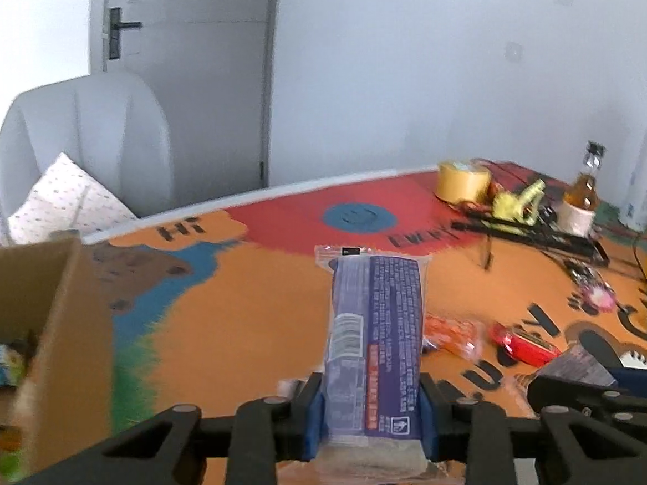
The estimated distance from the purple snack pack near (374, 350) to the yellow tape roll near (460, 179) is 0.49 m.
The width across the purple snack pack works out to 0.03 m.
Depth-wise, of the small bottle near (577, 209) and the cardboard box, the nearer is the cardboard box.
The z-distance from the camera to the yellow tape roll is 0.58 m.
